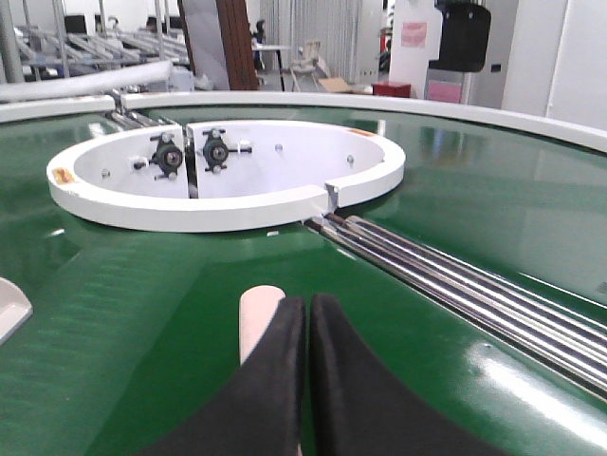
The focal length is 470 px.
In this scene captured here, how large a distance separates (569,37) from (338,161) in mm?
2801

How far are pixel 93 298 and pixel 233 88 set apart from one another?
172.3 centimetres

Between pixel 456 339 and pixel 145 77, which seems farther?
pixel 145 77

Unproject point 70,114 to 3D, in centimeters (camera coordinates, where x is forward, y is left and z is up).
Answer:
(141.2, 69.8, 29.0)

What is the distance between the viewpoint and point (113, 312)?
1.504 ft

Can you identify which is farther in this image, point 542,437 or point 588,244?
point 588,244

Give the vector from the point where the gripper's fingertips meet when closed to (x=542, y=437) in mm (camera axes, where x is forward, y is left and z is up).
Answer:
(203, -162, -125)

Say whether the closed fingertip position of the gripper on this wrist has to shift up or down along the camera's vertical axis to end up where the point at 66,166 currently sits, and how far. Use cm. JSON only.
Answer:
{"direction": "up", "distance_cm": 10.3}

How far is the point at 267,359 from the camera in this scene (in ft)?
0.283

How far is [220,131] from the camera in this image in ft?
3.692

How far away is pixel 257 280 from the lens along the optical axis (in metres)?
0.517

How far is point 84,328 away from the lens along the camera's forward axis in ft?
1.428

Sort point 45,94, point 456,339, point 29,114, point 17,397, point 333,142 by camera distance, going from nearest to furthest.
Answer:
point 17,397
point 456,339
point 333,142
point 29,114
point 45,94

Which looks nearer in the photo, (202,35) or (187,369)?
(187,369)

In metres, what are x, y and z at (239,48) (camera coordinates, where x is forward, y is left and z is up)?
(2.012, 0.277, 0.695)

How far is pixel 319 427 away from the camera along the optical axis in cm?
10.7

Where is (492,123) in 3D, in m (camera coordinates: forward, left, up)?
(1.350, -0.538, 0.253)

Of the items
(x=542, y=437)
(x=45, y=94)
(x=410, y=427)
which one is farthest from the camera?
(x=45, y=94)

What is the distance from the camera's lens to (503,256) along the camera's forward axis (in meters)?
0.586

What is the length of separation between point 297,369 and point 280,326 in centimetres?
1.6

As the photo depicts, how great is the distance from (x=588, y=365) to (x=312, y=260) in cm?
29.2

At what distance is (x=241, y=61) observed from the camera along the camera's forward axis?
203.3 cm

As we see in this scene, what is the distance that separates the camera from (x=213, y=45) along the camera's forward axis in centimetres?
209.4

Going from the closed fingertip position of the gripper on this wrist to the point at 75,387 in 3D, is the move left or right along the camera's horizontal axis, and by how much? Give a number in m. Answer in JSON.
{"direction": "left", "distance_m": 0.177}

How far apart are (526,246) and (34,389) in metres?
0.562

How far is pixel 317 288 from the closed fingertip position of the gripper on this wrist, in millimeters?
388
